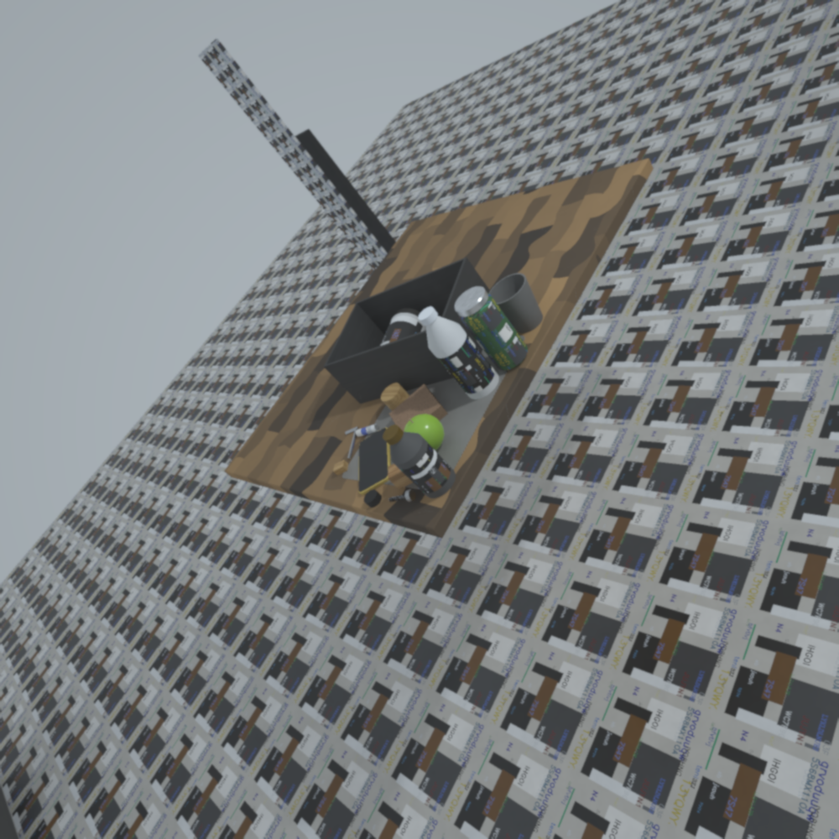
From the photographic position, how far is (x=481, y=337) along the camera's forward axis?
1100 millimetres

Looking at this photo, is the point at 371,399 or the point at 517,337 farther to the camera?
the point at 371,399

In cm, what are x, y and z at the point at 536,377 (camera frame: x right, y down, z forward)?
(45.8, -16.3, 254.1)

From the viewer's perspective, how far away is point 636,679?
1.566m

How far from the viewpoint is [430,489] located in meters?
1.029

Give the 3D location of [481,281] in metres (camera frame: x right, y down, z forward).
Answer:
(0.122, -0.274, 1.287)

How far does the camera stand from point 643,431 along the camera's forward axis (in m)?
2.048

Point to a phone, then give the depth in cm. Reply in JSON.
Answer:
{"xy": [373, 462], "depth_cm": 119.9}

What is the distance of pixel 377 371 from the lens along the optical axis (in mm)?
1288

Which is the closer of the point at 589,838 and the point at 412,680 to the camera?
the point at 589,838

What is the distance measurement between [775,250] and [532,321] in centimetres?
150.6

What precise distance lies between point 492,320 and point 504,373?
0.114 m

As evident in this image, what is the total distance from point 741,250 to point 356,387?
1.693 meters

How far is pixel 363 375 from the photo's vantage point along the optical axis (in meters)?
1.310

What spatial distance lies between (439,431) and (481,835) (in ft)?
3.528

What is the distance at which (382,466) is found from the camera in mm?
1176

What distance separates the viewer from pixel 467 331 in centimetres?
121.2

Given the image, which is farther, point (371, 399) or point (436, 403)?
point (371, 399)
